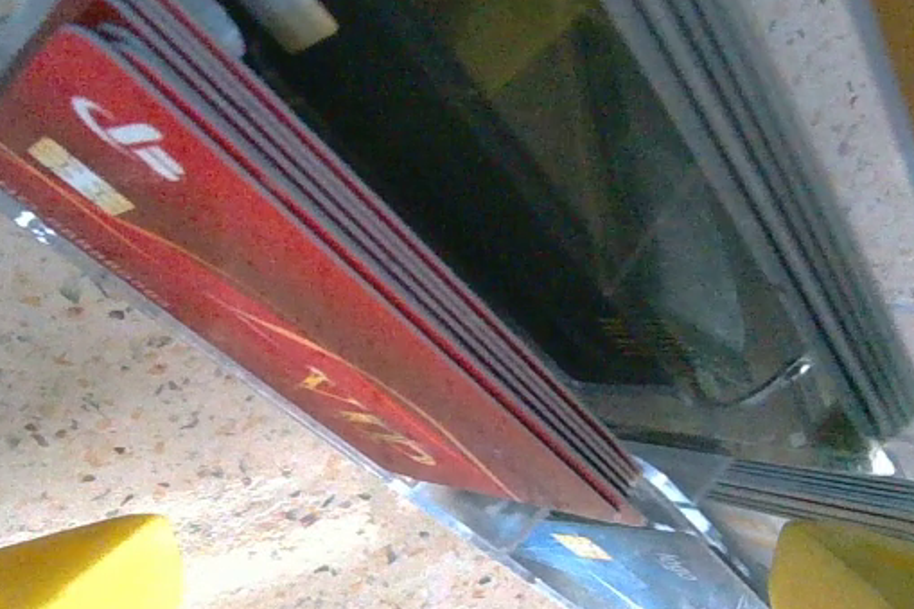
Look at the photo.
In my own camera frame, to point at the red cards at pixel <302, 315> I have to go up.
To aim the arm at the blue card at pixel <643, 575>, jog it 3 cm right and 4 cm down.
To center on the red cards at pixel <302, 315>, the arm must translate left.
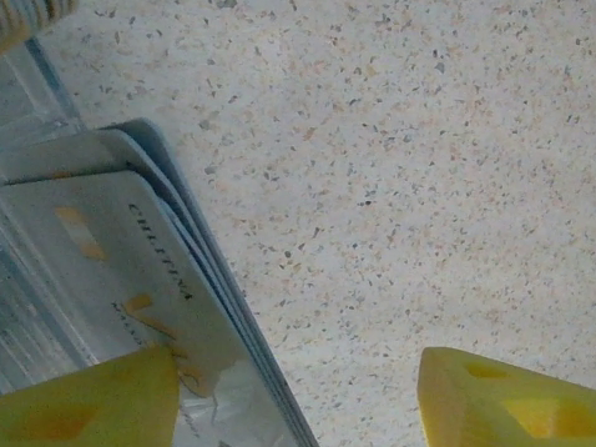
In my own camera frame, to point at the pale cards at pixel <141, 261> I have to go up.
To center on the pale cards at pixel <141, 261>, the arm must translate left.
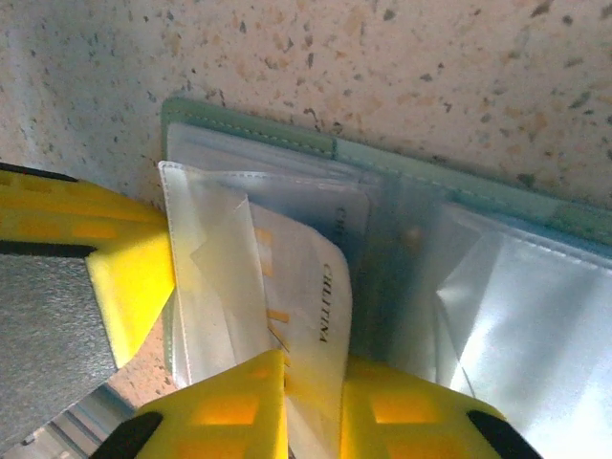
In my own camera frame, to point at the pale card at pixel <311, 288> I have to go up.
